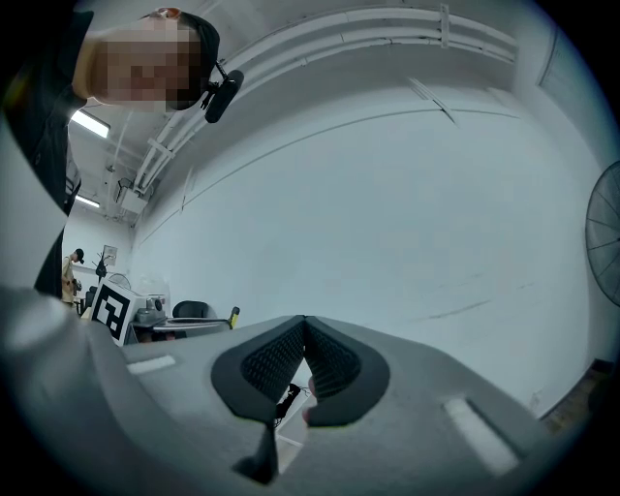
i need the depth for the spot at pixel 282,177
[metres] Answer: 0.83 m
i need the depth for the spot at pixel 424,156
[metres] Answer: 0.53 m
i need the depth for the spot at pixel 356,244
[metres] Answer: 0.59 m
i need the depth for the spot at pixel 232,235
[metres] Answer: 0.88 m
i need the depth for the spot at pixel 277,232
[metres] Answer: 0.75 m
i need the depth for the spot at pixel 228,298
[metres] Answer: 0.79 m
